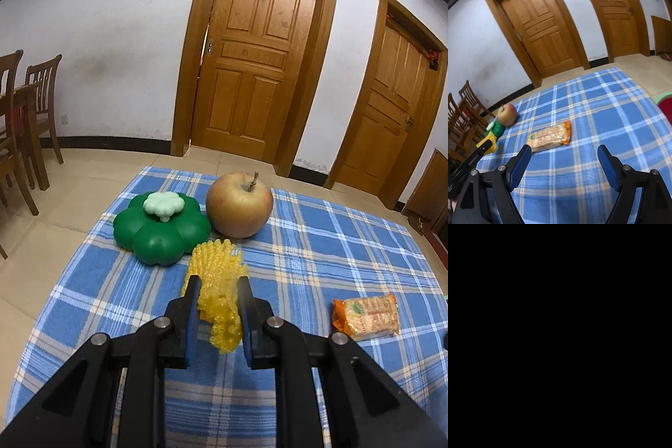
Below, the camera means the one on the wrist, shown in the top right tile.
depth order the point at (612, 119) vs the point at (606, 41) - farther:
point at (606, 41)
the packet located at (550, 137) camera depth (centimeters):
19.7
depth of the point at (548, 54) (centimeters):
165.0
the point at (549, 56) or the point at (593, 124) in front:
point at (593, 124)
